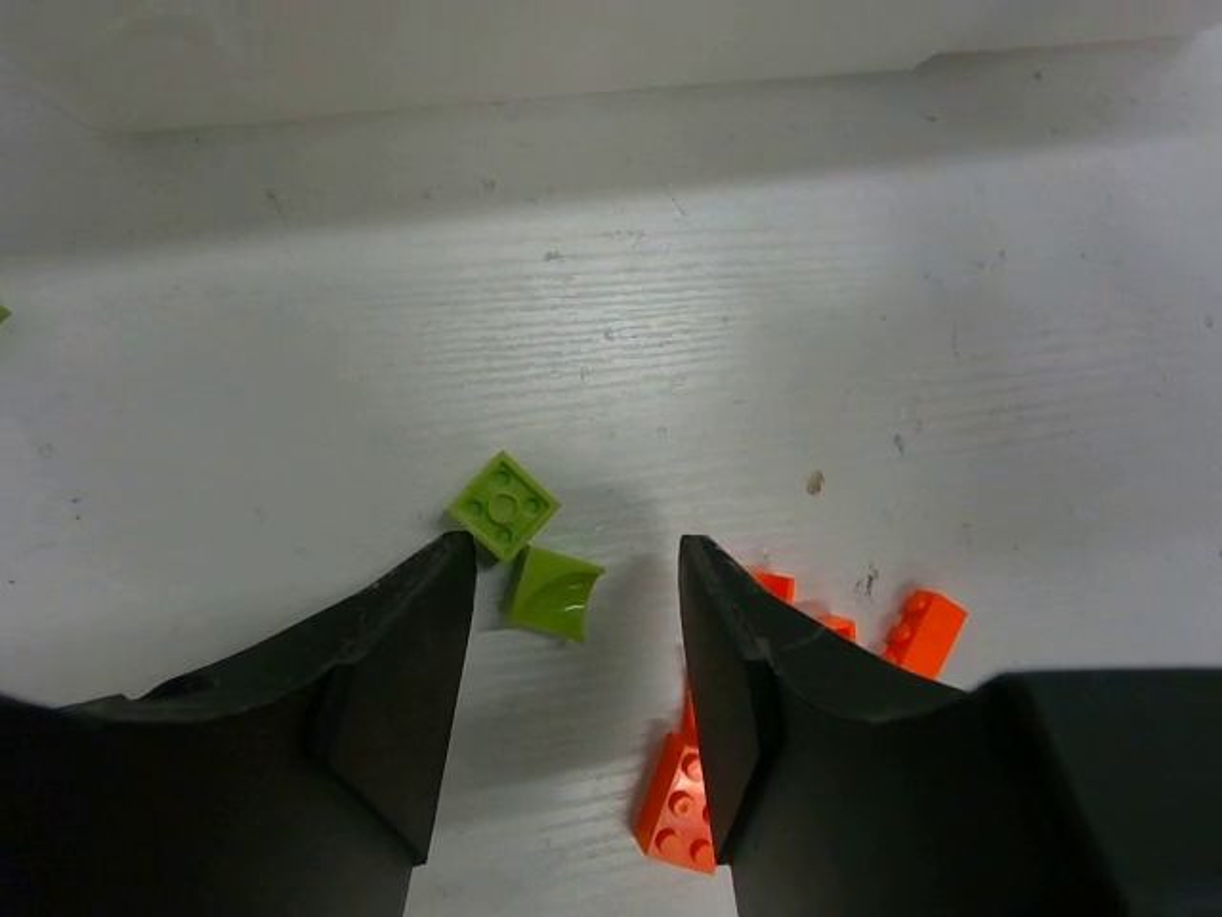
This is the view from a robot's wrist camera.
<question>If a detector's box slid from the orange-red lego near 923,639 onto the lime green lego near 503,507 by mistake, did it slide left or right?</question>
<answer>left</answer>
<question>Is the orange-red lego near 923,639 closer to the image's left edge than to its right edge?</question>
<answer>no</answer>
